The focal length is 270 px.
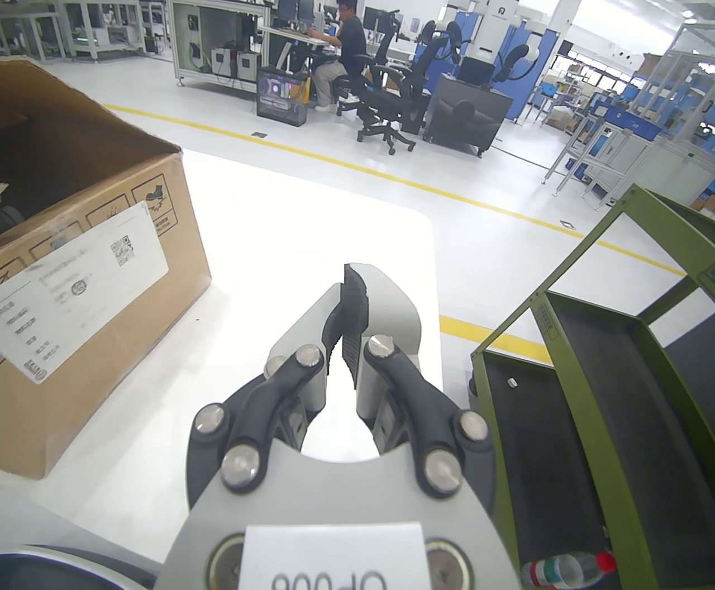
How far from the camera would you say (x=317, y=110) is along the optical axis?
308.5 cm

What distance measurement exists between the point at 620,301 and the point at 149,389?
2.461 meters

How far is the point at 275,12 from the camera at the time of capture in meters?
2.414

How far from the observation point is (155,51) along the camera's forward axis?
13.029 feet

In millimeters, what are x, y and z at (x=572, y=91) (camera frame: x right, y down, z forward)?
(4264, -3627, 4533)

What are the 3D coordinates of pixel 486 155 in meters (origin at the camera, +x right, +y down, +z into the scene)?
(1.715, -1.582, 3.137)

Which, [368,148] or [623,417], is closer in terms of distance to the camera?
[623,417]

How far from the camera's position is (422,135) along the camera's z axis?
3138 millimetres

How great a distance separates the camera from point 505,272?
1.618m

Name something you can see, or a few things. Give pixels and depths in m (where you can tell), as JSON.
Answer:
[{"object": "box", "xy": [84, 278], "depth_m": 0.172}, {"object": "plastic bottle", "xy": [565, 570]}, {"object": "green cart", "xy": [586, 390], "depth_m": 0.515}]

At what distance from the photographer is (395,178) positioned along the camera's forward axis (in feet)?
7.289

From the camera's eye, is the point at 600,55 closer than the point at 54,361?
No

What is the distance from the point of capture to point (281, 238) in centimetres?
43.0

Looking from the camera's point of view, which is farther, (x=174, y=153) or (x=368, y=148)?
(x=368, y=148)

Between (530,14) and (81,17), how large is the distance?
18.015ft

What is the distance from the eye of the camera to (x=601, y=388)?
553mm

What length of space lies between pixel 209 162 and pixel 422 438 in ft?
2.126

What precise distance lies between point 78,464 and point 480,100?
12.009ft
